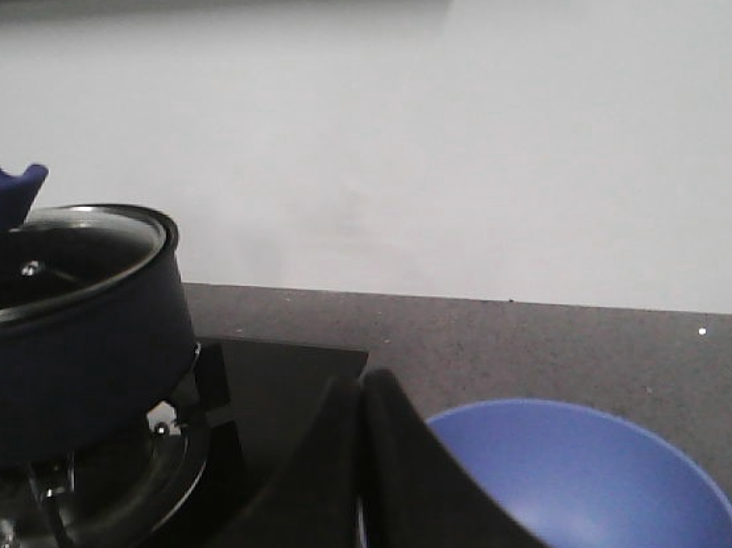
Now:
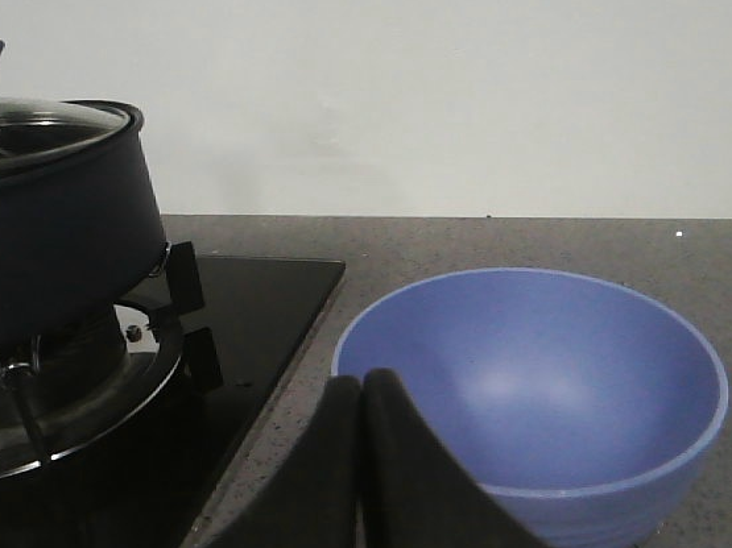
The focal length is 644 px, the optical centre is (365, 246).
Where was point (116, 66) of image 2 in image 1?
[151, 145]
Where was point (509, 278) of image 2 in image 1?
[532, 409]
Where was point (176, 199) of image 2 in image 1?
[202, 267]
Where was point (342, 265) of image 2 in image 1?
[364, 354]
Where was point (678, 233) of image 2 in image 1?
[701, 331]
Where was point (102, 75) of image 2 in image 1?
[137, 153]
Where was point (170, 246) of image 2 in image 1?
[200, 349]
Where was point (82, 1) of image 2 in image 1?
[121, 85]
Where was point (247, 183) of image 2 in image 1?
[273, 258]
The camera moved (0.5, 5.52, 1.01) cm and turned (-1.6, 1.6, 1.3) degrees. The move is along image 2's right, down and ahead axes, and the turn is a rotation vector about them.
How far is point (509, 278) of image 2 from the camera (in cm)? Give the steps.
Match in image 1: (532, 409)
Lens distortion: small
With the camera's turn undone = (532, 409) rotated by (1.6, -1.6, -1.3) degrees = (515, 385)
Parallax in y = 385 - 278 = 107 px
Pixels from centre = 385 - 246 = 139 px
Depth = (focal length × move down - pixels from centre × move ahead) / parallax = (644 × 5.52 - 139 × 1.01) / 107 = (3554.88 - 140.39) / 107 = 3414.49 / 107 = 31.9 cm
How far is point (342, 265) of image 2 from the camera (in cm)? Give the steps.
Match in image 1: (364, 354)
Lens distortion: small
With the camera's turn undone = (364, 354) rotated by (1.6, -1.6, -1.3) degrees = (348, 336)
Parallax in y = 336 - 265 = 71 px
Pixels from centre = 336 - 246 = 90 px
Depth = (focal length × move down - pixels from centre × move ahead) / parallax = (644 × 5.52 - 90 × 1.01) / 71 = (3554.88 - 90.9) / 71 = 3463.98 / 71 = 48.8 cm
